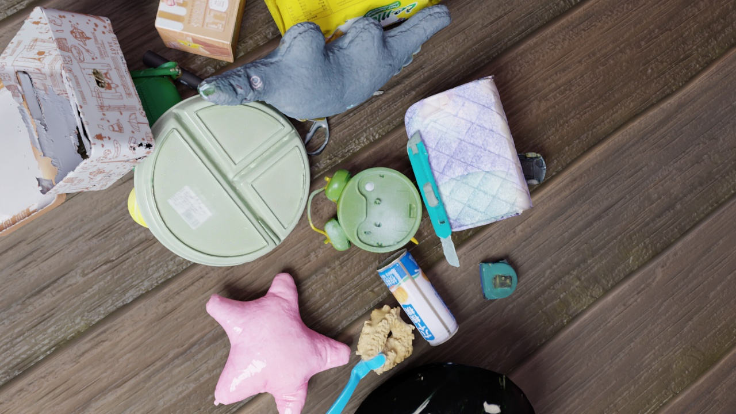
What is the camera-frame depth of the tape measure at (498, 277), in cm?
78.1
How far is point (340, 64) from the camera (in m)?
0.635
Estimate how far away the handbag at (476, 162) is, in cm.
74.0
